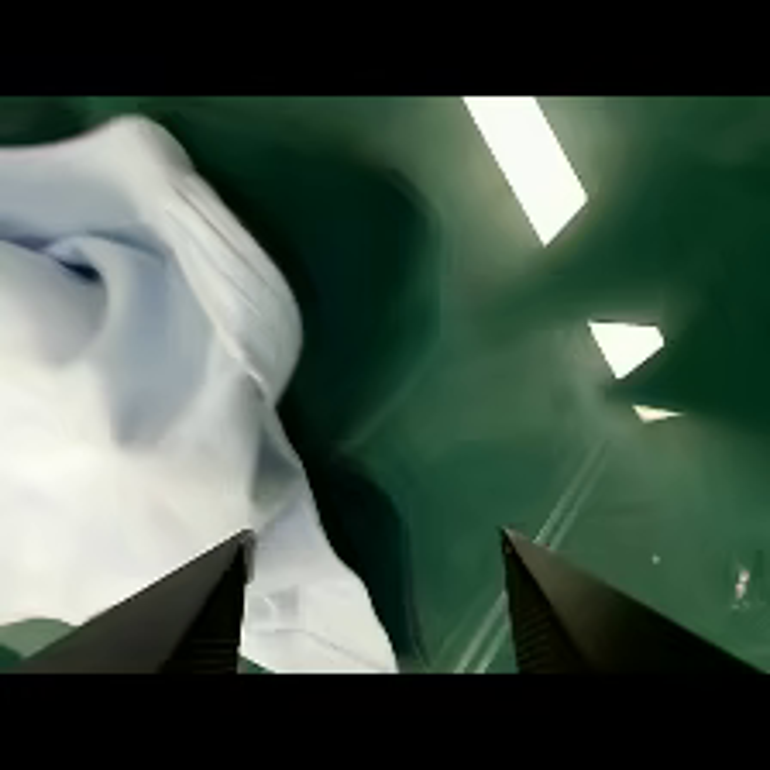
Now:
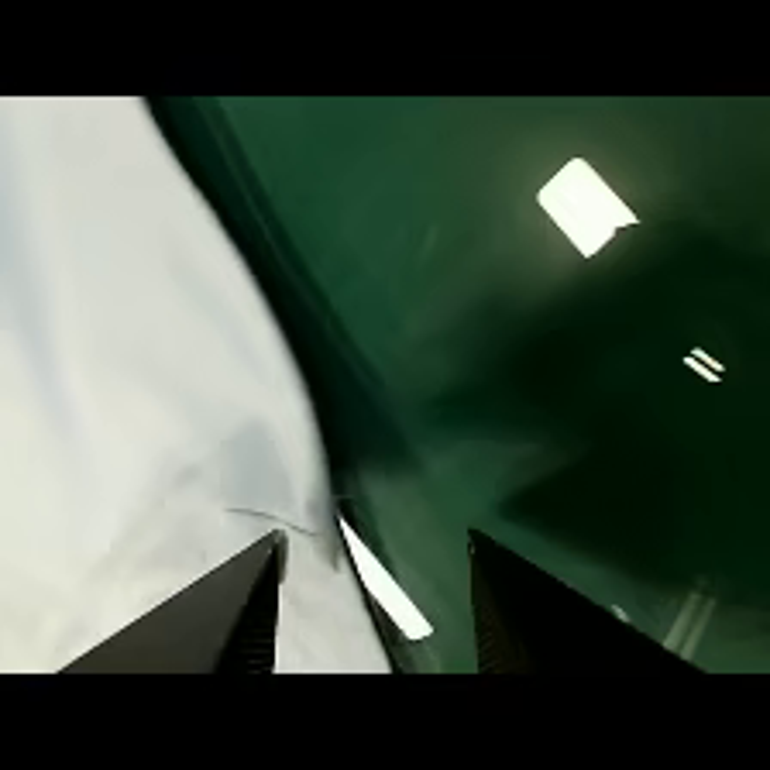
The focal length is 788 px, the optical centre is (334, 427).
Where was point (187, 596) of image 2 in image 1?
on the gripper
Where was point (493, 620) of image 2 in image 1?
on the gripper
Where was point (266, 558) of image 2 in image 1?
on the gripper
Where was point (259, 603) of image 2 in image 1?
on the gripper
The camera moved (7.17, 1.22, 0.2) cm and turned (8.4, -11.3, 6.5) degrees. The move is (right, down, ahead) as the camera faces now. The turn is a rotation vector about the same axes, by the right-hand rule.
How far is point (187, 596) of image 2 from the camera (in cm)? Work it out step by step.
In image 1: it moves with the camera, so can't triangulate
Estimated depth ≈ 15.5 cm
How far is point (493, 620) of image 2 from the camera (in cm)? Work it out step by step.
In image 1: it moves with the camera, so can't triangulate
Estimated depth ≈ 16.8 cm
